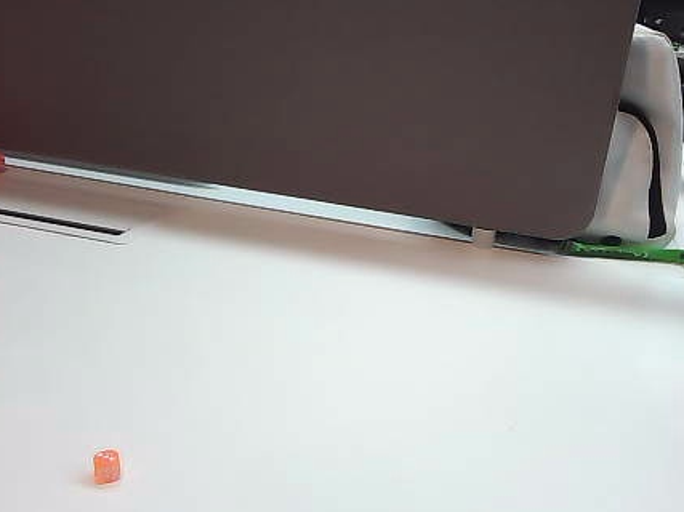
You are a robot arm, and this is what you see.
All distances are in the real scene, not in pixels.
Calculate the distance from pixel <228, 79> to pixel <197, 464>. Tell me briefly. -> It comes to 0.438 meters.
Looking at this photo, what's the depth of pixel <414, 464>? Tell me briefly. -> It's roughly 0.398 meters from the lens.
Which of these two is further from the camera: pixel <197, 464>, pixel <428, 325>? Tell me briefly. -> Pixel <428, 325> is the more distant one.
